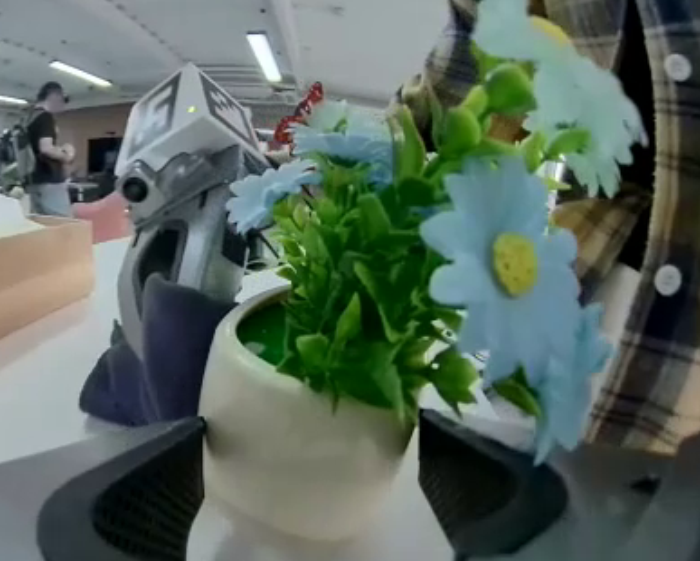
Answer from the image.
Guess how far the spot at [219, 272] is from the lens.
12.7 cm
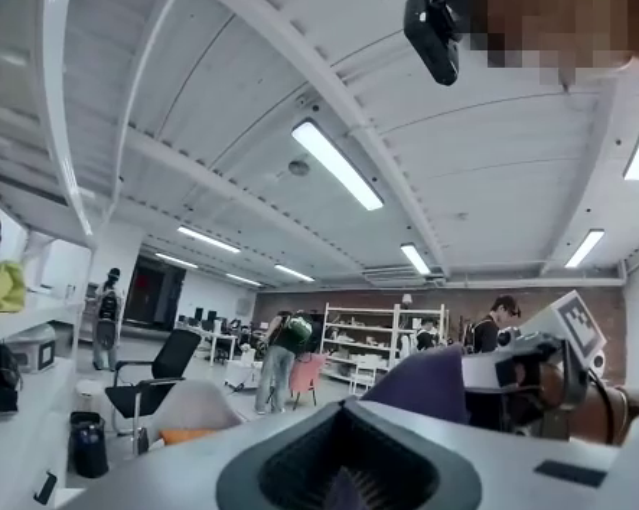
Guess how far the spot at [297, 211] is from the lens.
337.3 cm
